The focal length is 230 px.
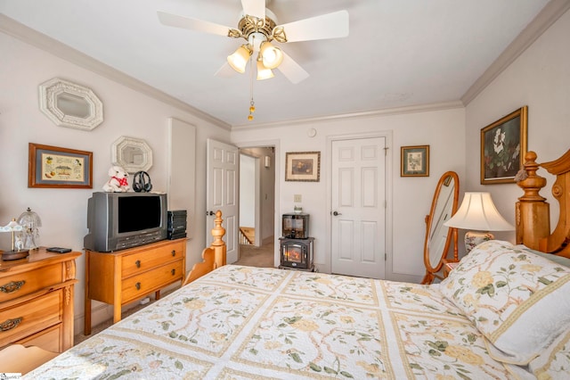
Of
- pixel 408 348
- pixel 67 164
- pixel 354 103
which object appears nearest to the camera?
pixel 408 348

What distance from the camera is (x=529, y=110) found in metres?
1.71

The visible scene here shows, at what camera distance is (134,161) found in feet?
8.26

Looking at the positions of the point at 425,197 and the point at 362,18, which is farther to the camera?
the point at 425,197

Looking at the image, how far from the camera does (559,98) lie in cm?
143

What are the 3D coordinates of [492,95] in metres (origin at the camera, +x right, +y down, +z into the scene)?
(2.02, -0.92, 2.27)

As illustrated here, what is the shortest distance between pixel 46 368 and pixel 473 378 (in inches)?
50.0

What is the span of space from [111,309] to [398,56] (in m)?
3.61

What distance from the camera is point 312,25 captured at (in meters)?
1.29

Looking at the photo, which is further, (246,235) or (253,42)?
(246,235)

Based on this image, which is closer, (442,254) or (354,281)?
(354,281)

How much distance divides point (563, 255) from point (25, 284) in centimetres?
293

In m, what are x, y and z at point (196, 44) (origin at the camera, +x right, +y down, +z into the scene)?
(-0.70, -1.15, 1.84)

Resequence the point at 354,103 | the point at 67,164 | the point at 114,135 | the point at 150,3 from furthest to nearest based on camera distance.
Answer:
the point at 354,103, the point at 114,135, the point at 67,164, the point at 150,3

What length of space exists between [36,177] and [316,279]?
7.28ft

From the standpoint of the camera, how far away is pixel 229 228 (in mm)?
3887

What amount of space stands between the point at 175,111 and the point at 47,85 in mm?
1282

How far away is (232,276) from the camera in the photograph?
5.14 ft

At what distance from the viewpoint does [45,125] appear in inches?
72.6

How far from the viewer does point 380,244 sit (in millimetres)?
3324

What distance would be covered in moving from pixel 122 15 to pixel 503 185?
10.7ft

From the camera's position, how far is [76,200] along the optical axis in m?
2.04

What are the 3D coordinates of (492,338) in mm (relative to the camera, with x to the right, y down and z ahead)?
(748, 536, 843)
